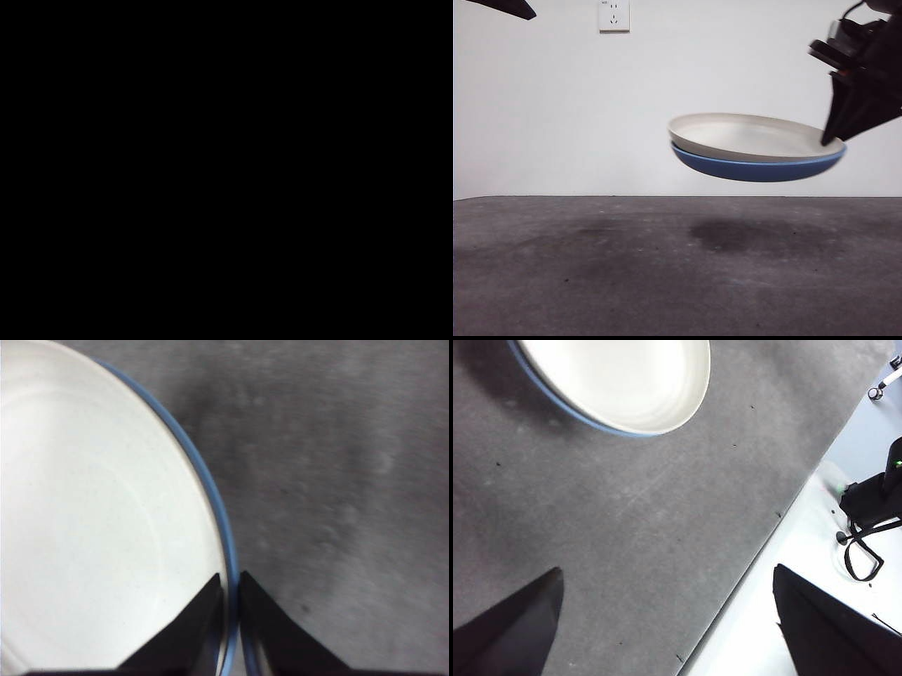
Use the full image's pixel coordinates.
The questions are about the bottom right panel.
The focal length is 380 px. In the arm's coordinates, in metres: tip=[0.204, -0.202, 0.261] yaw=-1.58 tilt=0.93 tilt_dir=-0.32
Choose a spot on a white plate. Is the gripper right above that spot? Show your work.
White plate: pixel (605, 351)
Where the gripper would land: (561, 652)
Error right in the image ~ -0.007 m, ignoring height (the point only appears right of the landing spot because of the viewpoint)
Error up in the image ~ 0.247 m
Image right, in the arm's axes = (cos(yaw), sin(yaw)) = (cos(-1.58), sin(-1.58)) = (-0.009, -1.000)
Image up, in the arm's axes = (-sin(yaw), cos(yaw)) = (1.000, -0.009)
Move = error right * image right + error up * image up = -0.007 * (-0.009, -1.000) + 0.247 * (1.000, -0.009) = (0.247, 0.005) m
Target = tip + move = (0.204, -0.202) + (0.247, 0.005) = (0.451, -0.197) m
Length of the move = sqrt(0.247**2 + 0.005**2) = 0.247 m
Lined up (within 0.02 m)? 0.247 >= 0.02, so no
